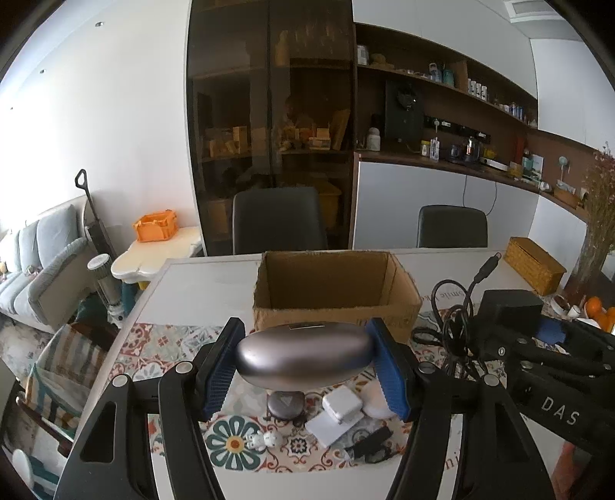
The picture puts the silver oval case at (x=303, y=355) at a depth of 3.5 inches.
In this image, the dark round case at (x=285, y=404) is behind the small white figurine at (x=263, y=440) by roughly 1.8 inches.
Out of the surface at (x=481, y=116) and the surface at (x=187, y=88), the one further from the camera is the surface at (x=481, y=116).
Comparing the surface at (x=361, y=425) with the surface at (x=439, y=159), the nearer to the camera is the surface at (x=361, y=425).
